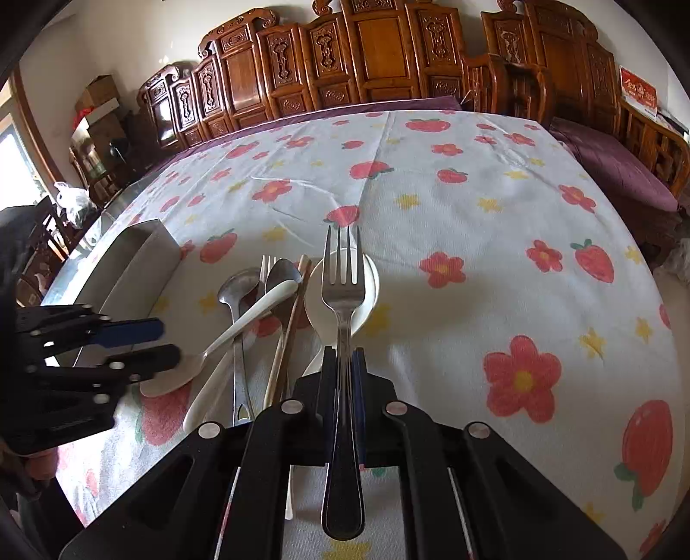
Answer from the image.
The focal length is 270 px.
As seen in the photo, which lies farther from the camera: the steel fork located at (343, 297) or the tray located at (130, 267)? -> The tray.
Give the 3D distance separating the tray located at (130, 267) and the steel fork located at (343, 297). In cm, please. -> 22.0 cm.
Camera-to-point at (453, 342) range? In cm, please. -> 15.1 cm.
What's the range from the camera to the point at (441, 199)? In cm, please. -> 23.6 cm.
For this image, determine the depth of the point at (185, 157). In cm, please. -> 111.1 cm.
